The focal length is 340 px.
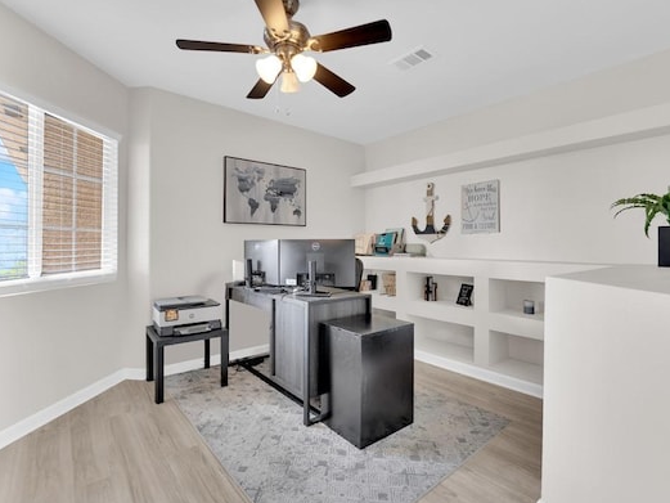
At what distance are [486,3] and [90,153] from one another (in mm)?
3136

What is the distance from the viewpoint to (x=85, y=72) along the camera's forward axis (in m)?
2.59

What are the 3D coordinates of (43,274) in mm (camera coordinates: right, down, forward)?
(-2140, 168, 2397)

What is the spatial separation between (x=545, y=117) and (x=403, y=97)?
129 centimetres

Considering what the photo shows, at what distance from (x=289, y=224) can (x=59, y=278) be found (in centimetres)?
226

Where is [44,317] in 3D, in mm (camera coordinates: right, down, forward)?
(-2080, 467, 2345)

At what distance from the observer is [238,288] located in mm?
3222

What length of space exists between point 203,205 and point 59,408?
2.00 m

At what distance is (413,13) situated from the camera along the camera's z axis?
209 centimetres

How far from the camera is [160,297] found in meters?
3.12

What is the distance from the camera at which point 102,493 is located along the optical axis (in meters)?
1.69

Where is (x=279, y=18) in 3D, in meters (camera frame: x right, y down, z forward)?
(-0.28, -1.18, 1.67)

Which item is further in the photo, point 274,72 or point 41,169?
point 41,169

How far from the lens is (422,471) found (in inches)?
75.4

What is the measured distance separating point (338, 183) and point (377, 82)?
1.73m

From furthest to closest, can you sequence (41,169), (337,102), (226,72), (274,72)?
(337,102) > (226,72) > (41,169) > (274,72)

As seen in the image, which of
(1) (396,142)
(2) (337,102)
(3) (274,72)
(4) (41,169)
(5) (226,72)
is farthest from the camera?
(1) (396,142)

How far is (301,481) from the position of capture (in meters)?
1.82

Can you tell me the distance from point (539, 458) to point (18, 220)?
3.63 meters

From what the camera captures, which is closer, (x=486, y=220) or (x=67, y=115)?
(x=67, y=115)

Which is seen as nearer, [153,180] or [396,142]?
[153,180]

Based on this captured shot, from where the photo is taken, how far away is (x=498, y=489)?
180 cm

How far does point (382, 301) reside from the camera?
4118 mm
